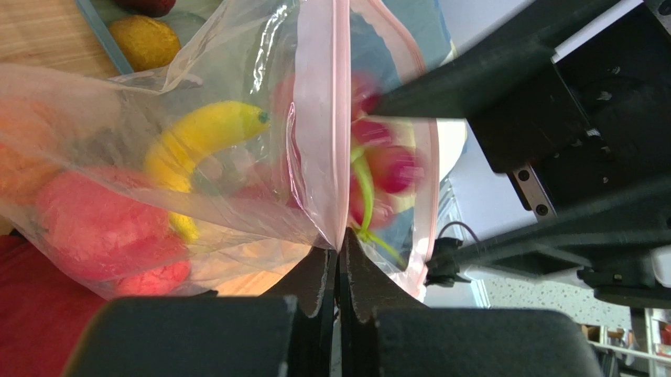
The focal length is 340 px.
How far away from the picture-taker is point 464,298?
99.7cm

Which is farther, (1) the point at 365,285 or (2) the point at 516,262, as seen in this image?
(2) the point at 516,262

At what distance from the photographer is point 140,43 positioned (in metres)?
0.324

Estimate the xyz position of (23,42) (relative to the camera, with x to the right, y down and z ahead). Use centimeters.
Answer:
(-27.8, -13.1, 29.6)

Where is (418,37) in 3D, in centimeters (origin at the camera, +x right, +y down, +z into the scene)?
(11.6, -22.9, 50.3)

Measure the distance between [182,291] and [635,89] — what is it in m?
0.383

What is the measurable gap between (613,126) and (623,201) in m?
0.042

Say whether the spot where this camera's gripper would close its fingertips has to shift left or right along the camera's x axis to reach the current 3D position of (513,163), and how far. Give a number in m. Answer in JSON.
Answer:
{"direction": "right", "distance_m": 0.091}

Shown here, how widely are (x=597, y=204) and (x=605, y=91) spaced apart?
54 mm

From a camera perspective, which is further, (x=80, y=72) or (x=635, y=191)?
(x=80, y=72)

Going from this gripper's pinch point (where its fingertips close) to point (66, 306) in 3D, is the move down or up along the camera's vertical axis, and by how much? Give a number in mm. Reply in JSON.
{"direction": "down", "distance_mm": 76}

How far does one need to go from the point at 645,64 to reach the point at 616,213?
0.063 metres

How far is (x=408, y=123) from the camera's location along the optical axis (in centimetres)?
15.1

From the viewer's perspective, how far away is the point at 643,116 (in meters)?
0.136

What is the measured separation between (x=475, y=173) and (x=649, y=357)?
337.0cm

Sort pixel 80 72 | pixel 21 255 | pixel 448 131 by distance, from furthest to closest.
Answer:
pixel 448 131
pixel 80 72
pixel 21 255

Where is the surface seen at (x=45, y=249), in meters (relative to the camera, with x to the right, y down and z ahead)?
(-0.234, 0.046, 0.267)

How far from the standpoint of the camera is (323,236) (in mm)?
117

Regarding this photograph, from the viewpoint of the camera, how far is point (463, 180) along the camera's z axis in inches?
34.10

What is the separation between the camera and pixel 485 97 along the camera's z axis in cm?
16.1

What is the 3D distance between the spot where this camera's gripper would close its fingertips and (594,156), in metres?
0.122

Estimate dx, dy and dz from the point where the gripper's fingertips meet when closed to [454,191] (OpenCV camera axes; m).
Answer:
(0.302, -0.019, 0.749)

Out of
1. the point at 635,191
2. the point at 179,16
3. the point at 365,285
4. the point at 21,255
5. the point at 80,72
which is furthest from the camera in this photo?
the point at 179,16

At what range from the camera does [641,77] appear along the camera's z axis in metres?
0.134

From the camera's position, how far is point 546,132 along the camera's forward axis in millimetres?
161

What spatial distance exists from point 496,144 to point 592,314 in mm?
2715

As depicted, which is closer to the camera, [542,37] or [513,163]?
[542,37]
